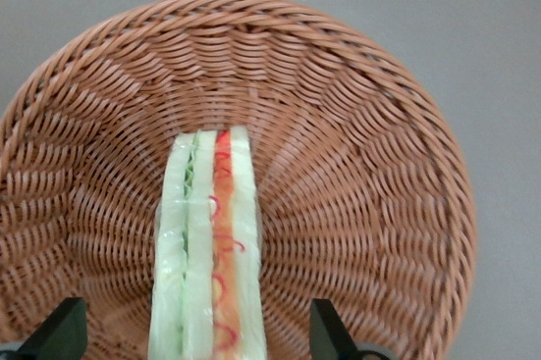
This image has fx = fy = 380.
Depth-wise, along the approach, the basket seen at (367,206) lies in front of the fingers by 9.6 centimeters.
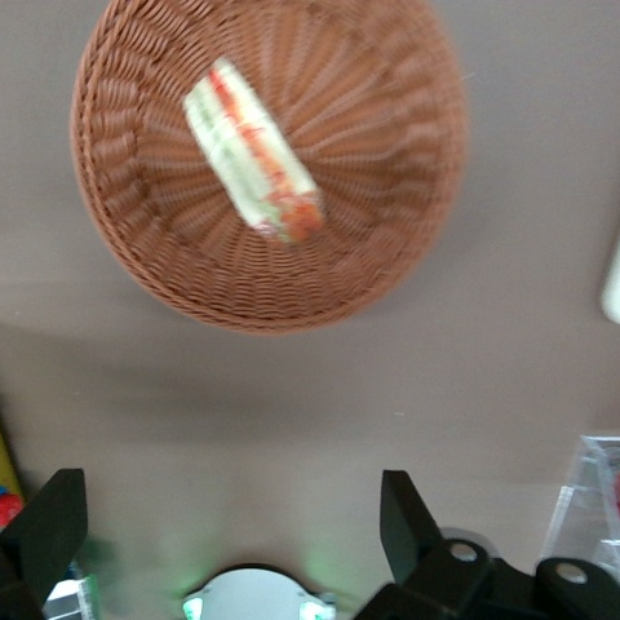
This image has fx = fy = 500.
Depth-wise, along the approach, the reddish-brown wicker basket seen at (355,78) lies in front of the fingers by 25.8 centimeters.
